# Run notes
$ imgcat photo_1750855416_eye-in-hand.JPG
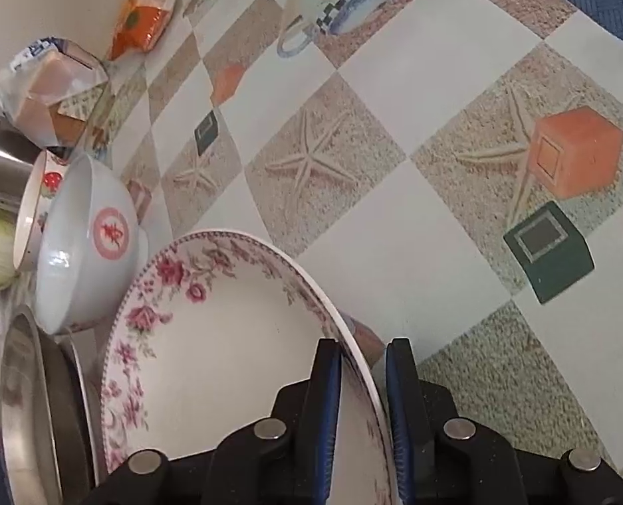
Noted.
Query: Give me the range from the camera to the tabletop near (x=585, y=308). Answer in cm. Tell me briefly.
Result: About 9.3 centimeters.
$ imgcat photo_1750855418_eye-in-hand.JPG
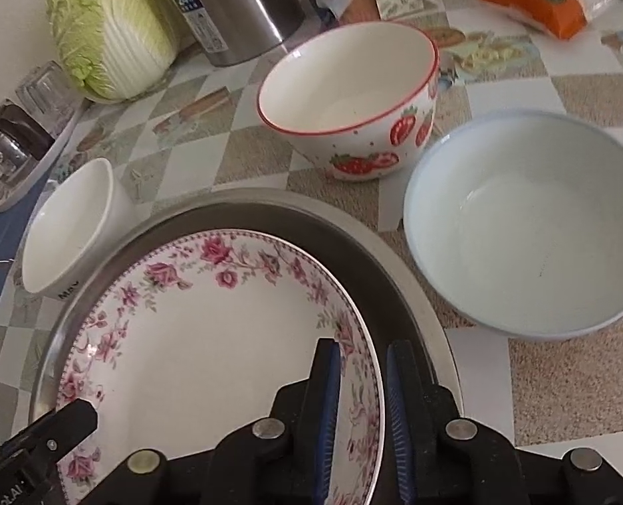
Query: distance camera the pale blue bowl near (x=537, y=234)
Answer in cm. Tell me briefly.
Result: Around 17.7 centimeters.
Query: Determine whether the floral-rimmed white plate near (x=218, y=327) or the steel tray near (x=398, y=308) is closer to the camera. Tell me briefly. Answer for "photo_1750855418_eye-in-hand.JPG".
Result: The steel tray is closer.
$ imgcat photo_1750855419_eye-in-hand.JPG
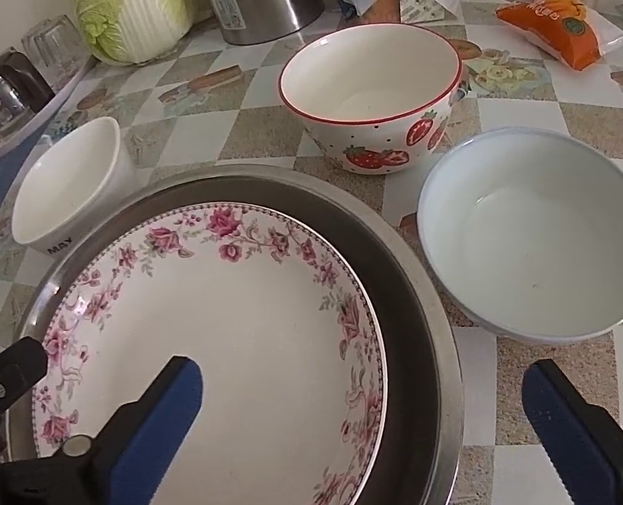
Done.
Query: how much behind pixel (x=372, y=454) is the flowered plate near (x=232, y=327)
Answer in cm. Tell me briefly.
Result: Depth difference is 7.6 centimeters.
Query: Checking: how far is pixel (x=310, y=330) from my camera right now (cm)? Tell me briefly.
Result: About 18.6 centimeters from the camera.
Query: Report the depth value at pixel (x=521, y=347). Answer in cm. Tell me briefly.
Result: 18.4 centimeters from the camera.
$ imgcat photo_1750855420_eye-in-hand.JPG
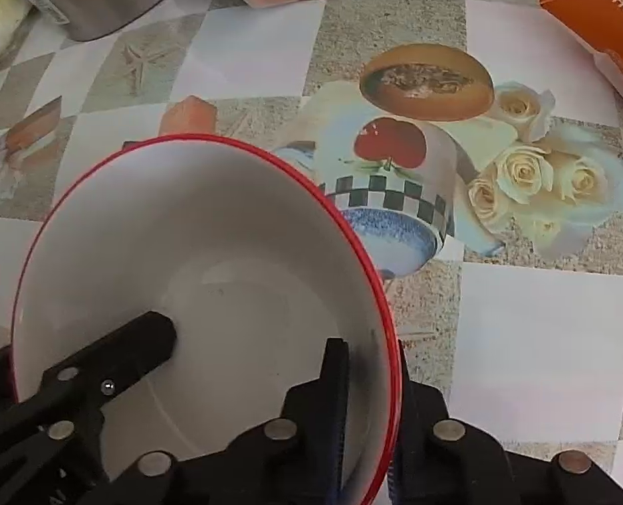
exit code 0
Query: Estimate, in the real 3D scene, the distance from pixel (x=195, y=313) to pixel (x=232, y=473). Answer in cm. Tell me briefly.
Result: That's roughly 9.1 centimeters.
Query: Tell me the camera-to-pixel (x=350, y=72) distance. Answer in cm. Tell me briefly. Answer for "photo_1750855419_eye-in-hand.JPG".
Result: Maybe 28.3 centimeters.
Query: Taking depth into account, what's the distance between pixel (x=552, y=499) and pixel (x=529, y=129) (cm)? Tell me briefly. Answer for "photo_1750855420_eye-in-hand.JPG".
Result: About 13.0 centimeters apart.
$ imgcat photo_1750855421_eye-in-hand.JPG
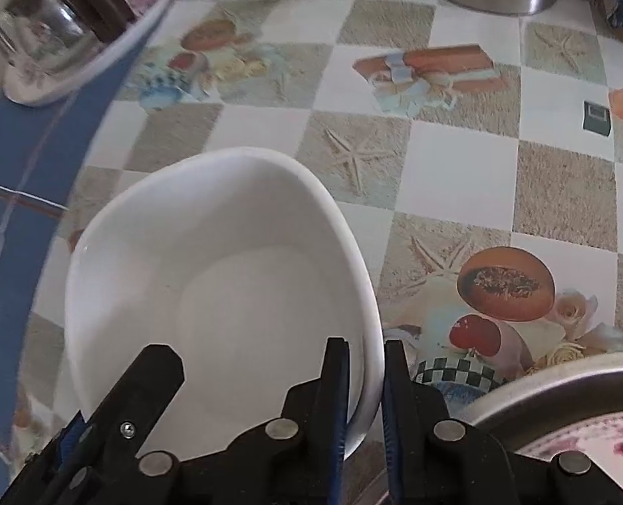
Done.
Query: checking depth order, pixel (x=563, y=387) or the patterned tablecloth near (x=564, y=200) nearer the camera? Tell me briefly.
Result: Pixel (x=563, y=387) is closest.
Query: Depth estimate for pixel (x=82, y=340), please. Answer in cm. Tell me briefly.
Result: Maybe 13.2 centimeters.
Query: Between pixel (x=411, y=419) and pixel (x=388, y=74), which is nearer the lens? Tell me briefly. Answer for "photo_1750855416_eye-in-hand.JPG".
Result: Pixel (x=411, y=419), it seems.
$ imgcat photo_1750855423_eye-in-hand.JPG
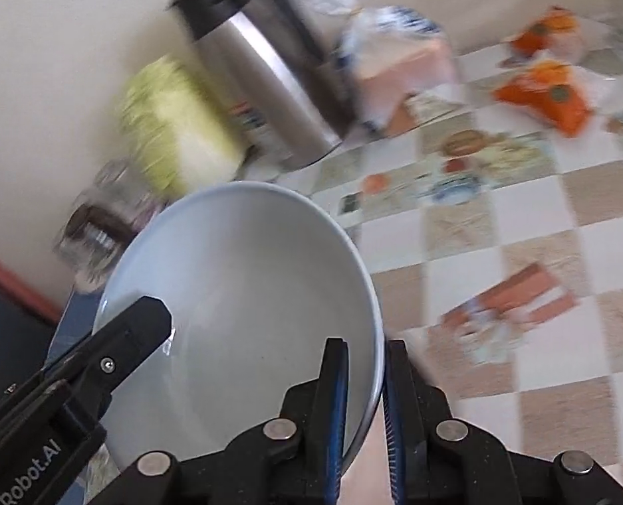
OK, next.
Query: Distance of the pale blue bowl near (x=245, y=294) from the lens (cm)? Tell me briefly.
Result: Approximately 16.0 centimeters.
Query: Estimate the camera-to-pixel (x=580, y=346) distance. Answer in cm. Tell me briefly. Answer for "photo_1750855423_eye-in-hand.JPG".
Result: About 23.2 centimeters from the camera.
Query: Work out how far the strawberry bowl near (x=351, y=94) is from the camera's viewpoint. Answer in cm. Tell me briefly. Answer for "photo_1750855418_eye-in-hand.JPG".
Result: It's about 29.4 centimeters away.
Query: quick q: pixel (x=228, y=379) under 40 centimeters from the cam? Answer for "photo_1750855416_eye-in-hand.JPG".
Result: Yes
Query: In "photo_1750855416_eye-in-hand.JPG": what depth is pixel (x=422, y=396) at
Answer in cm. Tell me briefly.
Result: About 8.9 centimeters from the camera.
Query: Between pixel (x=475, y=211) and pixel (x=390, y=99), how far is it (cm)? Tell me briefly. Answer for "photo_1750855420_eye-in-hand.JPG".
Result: I'd say 5.6 centimeters.
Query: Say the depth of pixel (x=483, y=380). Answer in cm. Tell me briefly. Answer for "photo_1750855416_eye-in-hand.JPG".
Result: Roughly 10.8 centimeters from the viewpoint.
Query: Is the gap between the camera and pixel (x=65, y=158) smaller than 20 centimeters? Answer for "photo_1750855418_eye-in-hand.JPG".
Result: No
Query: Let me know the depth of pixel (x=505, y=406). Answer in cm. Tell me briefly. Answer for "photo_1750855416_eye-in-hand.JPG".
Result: Estimated at 10.2 centimeters.
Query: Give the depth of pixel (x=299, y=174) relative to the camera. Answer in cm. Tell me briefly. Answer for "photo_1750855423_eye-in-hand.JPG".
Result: I'd estimate 52.3 centimeters.
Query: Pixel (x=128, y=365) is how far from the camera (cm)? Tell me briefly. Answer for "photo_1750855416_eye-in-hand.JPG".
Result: It's roughly 20.3 centimeters from the lens.
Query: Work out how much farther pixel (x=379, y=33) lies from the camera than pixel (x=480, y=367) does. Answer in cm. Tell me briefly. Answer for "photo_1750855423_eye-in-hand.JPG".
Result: Just about 11.1 centimeters.
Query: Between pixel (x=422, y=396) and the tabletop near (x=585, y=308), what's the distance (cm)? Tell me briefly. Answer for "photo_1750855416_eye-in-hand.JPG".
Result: About 5.2 centimeters, straight-line.
